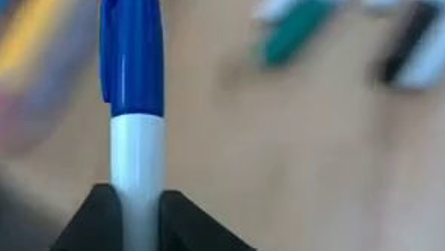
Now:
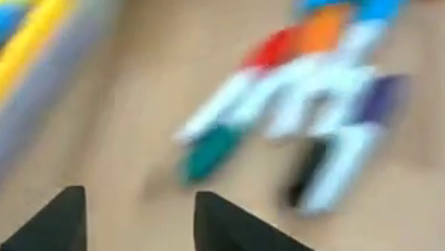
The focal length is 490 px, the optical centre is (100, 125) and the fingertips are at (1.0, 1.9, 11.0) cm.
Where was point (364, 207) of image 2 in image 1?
out of view
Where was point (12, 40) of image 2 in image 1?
out of view
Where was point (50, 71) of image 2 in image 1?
out of view
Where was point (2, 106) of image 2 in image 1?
[74, 1]
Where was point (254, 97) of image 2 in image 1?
out of view
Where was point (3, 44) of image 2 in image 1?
out of view
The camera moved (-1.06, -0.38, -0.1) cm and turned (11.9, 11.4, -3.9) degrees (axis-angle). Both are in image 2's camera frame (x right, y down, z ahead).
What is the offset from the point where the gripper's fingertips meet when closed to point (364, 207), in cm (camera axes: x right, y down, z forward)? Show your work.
Match in image 1: out of view, so can't triangulate
Depth ≈ 22.5 cm
Right of the camera = (x − centre x) × depth ÷ focal length = (364 − 100) × 22.5 ÷ 490 = 12.1 cm
Down from the camera = (y − centre y) × depth ÷ focal length = (207 − 125) × 22.5 ÷ 490 = 3.8 cm
From the fingertips = (right, down, depth) − fingertips = (12.1, 3.8, 22.5) − (1.0, 1.9, 11.0) = (11.1, 1.9, 11.5) cm
Would the fingertips close on that exact spot? no
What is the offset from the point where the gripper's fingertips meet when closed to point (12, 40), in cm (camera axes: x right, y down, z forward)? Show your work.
Match in image 1: out of view, so can't triangulate
Depth ≈ 24.2 cm
Right of the camera = (x − centre x) × depth ÷ focal length = (12 − 100) × 24.2 ÷ 490 = -4.3 cm
Down from the camera = (y − centre y) × depth ÷ focal length = (40 − 125) × 24.2 ÷ 490 = -4.2 cm
From the fingertips = (right, down, depth) − fingertips = (-4.3, -4.2, 24.2) − (1.0, 1.9, 11.0) = (-5.3, -6.1, 13.2) cm
Would the fingertips close on that exact spot? no
